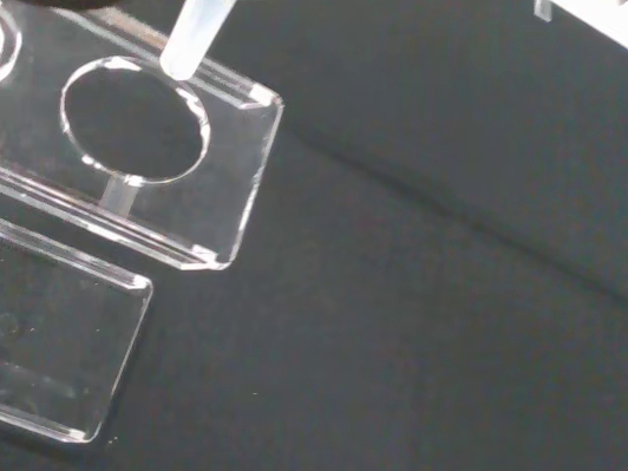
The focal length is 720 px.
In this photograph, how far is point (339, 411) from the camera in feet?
1.411

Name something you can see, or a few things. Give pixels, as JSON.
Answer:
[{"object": "funnel stem", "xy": [190, 40]}]

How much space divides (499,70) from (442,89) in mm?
85

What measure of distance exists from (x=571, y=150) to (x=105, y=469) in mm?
497

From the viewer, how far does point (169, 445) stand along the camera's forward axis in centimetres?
37.4

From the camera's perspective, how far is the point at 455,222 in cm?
55.2

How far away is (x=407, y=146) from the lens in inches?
22.30

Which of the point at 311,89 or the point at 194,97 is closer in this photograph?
the point at 194,97

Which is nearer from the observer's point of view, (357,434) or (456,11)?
(357,434)

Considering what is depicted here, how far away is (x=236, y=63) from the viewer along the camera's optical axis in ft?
1.715

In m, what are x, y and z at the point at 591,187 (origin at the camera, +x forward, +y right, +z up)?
(0.654, 0.248, 0.043)

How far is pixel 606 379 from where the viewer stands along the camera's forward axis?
1.800 ft

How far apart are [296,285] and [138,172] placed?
247 mm

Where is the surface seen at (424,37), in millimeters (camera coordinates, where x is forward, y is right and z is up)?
(642, 97, 174)

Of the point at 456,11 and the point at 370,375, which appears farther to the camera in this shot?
the point at 456,11

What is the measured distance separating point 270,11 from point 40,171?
1.287 feet

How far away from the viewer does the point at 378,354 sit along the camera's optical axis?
1.517 ft

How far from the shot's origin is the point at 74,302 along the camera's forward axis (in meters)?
0.384
